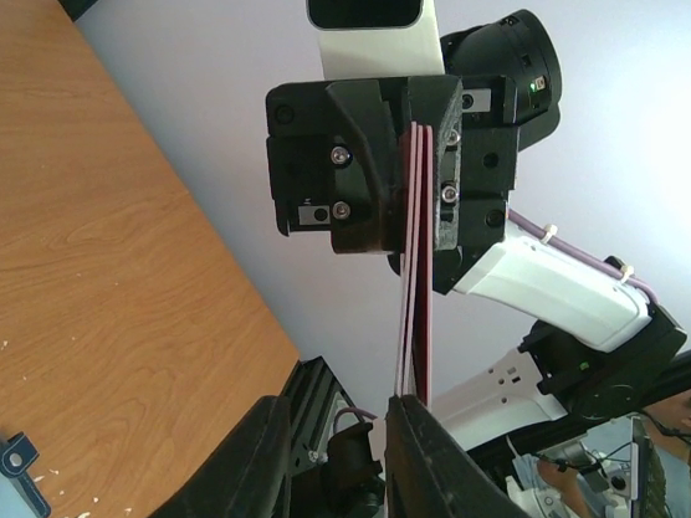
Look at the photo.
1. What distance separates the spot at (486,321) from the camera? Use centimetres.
approx. 81.7 cm
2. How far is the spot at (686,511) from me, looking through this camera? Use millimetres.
approx. 1175 mm
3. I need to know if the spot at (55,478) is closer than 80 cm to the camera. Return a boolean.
true
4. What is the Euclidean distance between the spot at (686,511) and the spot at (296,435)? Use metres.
approx. 1.056 m
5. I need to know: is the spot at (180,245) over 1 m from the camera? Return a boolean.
false
